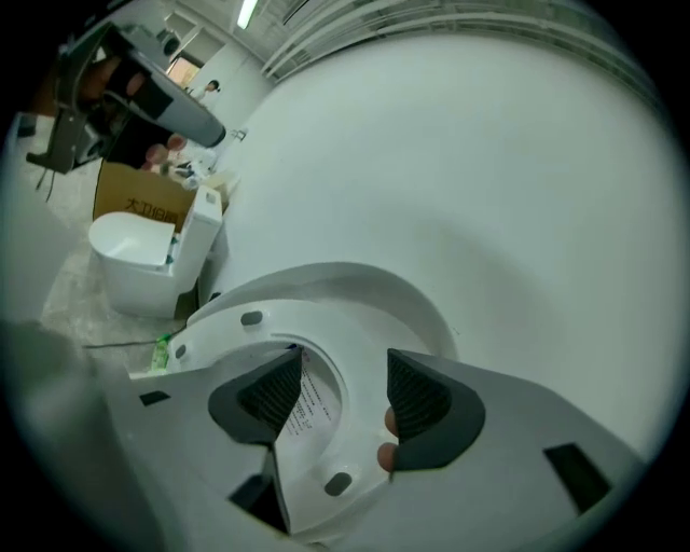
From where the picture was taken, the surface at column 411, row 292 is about 18.2cm away.
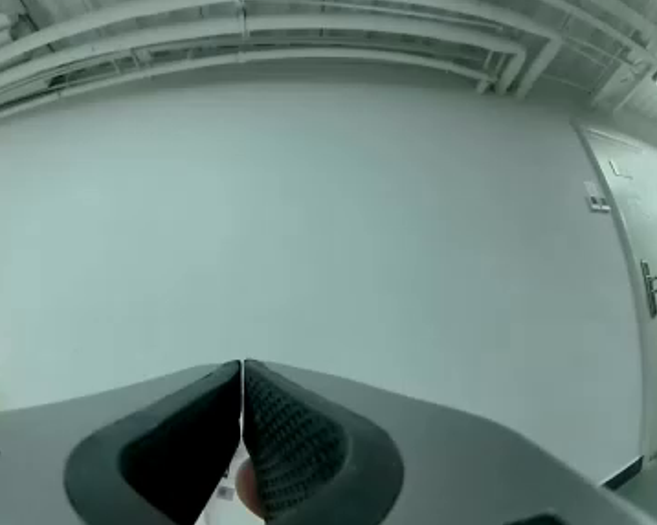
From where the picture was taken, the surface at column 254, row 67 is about 129.5cm away.
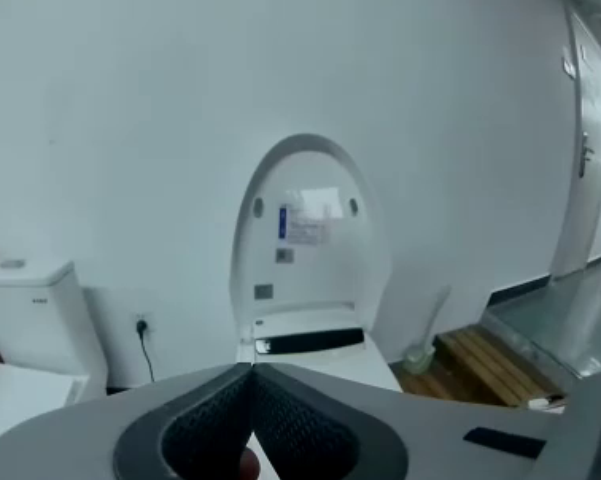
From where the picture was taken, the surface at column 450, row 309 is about 109.4cm away.
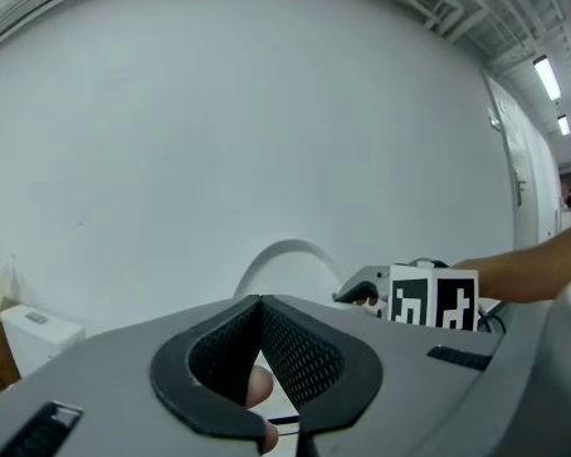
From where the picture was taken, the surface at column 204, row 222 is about 54.1cm away.
